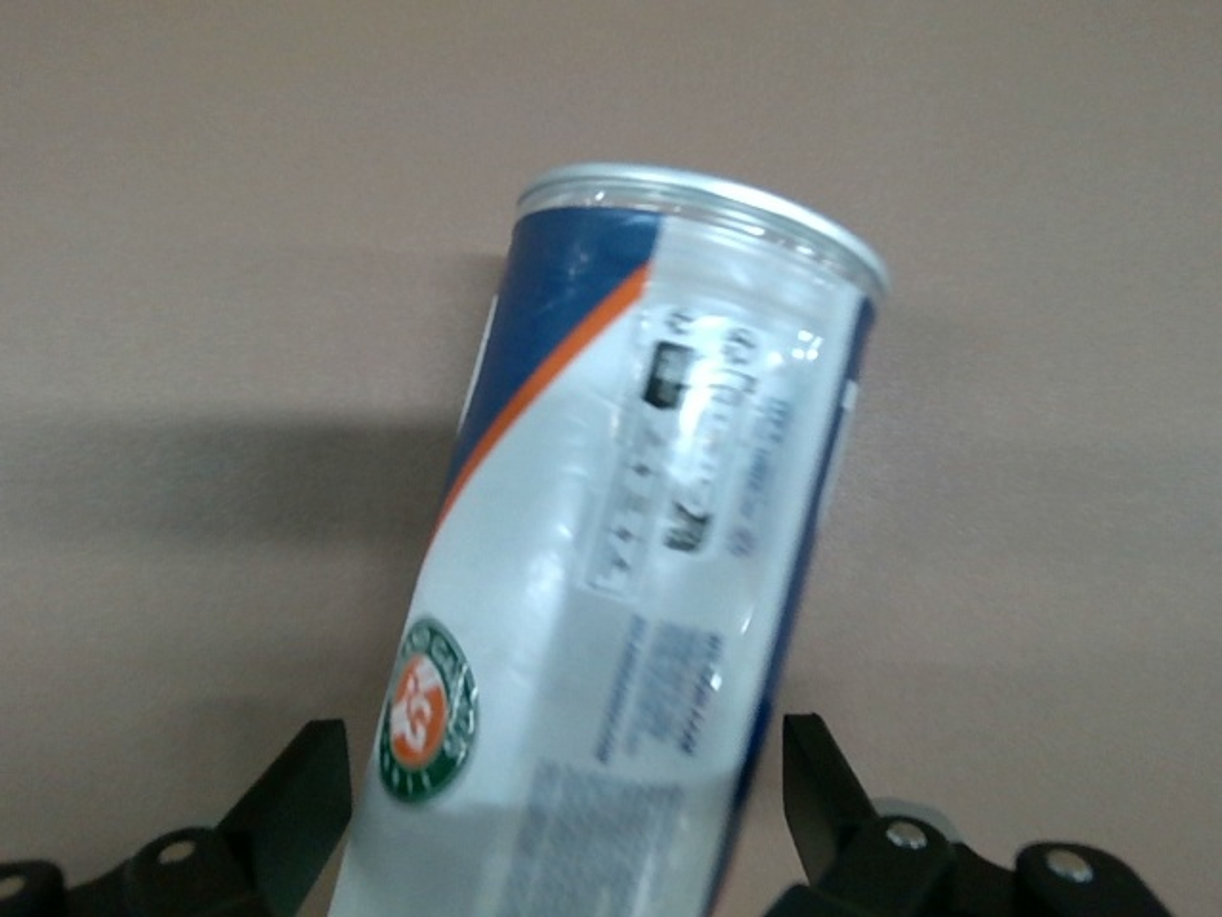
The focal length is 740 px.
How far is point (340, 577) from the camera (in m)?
0.185
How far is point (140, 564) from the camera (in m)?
0.181
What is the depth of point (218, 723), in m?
0.182
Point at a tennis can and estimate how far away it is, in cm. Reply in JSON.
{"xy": [631, 612], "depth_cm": 11.6}
